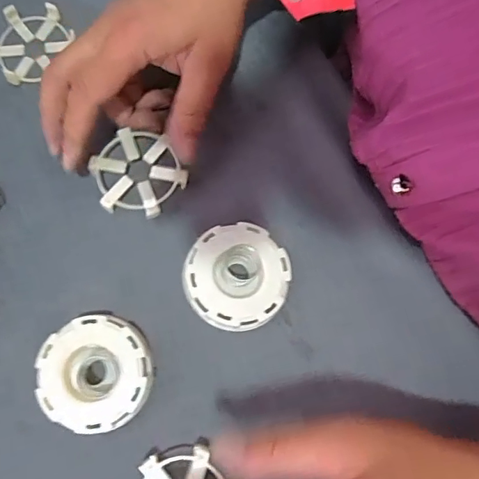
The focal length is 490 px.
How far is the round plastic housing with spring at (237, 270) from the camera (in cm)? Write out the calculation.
Opposite edges: (238, 221), (238, 332)
Physical span ≈ 7.0 cm
Span in the image = 332 − 221 = 111 px
Distance from the camera = focal length × physical span / span in the image = 490 × 7.0 / 111 = 30.9 cm
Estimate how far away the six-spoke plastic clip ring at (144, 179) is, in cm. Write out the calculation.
Opposite edges: (166, 141), (102, 206)
Physical span ≈ 6.1 cm
Span in the image = √((166 − 102)² + (206 − 141)²) = 91 px
Distance from the camera = focal length × physical span / span in the image = 490 × 6.1 / 91 = 32.8 cm
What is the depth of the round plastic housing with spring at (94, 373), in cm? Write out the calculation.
Opposite edges: (94, 312), (94, 434)
Physical span ≈ 7.2 cm
Span in the image = 434 − 312 = 122 px
Distance from the camera = focal length × physical span / span in the image = 490 × 7.2 / 122 = 28.9 cm
